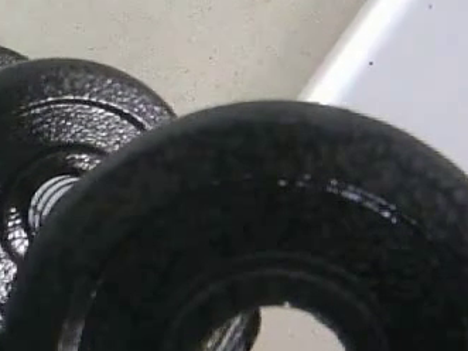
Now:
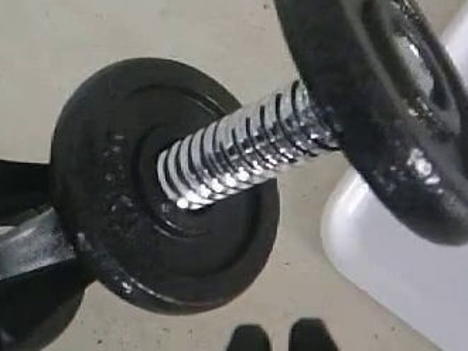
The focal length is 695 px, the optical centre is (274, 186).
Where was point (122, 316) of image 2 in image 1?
hidden
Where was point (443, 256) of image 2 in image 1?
hidden
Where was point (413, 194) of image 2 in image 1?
moved
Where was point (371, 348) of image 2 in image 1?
hidden
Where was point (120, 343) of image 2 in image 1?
hidden
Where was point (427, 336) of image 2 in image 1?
hidden
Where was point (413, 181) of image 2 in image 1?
moved
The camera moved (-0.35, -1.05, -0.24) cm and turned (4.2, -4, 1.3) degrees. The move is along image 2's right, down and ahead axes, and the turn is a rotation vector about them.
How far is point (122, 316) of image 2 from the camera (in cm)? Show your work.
In image 1: hidden, so can't triangulate
Depth ~ 41.3 cm
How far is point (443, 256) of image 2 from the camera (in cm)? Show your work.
In image 1: hidden, so can't triangulate
Depth ~ 36.2 cm
